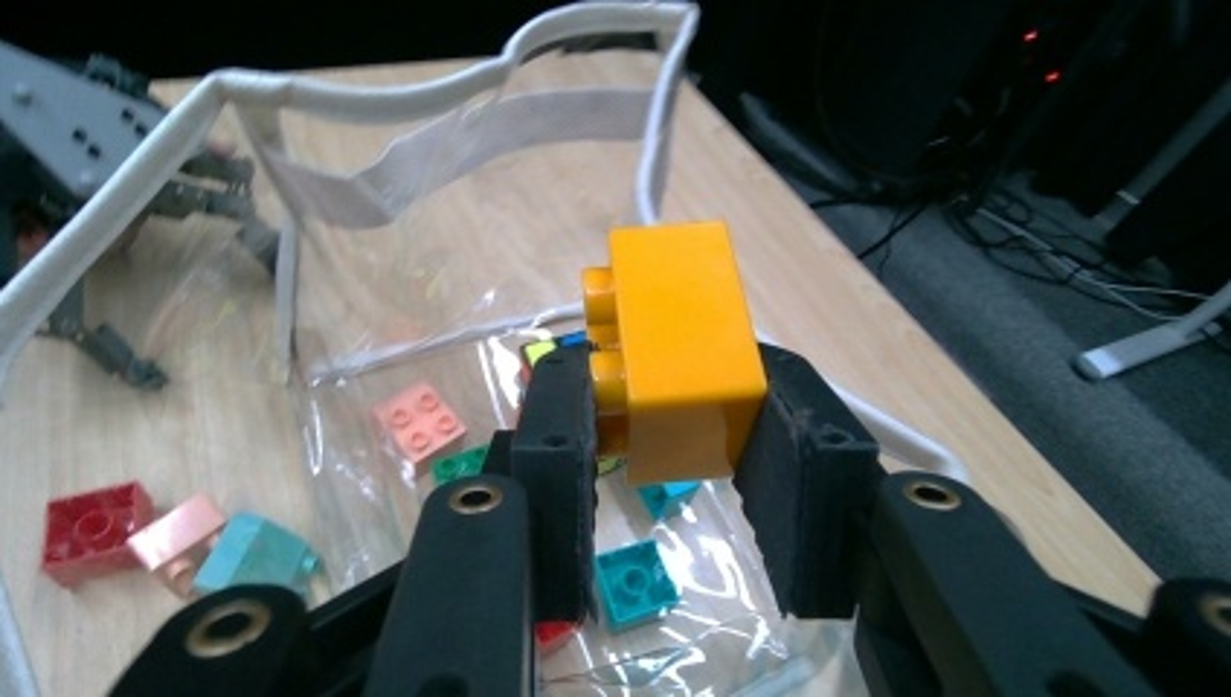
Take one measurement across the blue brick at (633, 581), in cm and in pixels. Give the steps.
Physical span ≈ 3.4 cm
Opposite edges: (622, 547), (647, 621)
Span in the image = √((647 - 622)² + (621 - 547)²) = 78 px
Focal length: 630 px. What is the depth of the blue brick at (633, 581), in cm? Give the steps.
Depth = focal length · physical span / span in the image = 630 · 3.4 / 78 = 27.5 cm
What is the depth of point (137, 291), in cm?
36.0
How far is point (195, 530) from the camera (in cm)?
25.8
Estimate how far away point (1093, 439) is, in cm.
130.4
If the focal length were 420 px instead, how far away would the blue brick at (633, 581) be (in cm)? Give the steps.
Depth = focal length · physical span / span in the image = 420 · 3.4 / 78 = 18.3 cm
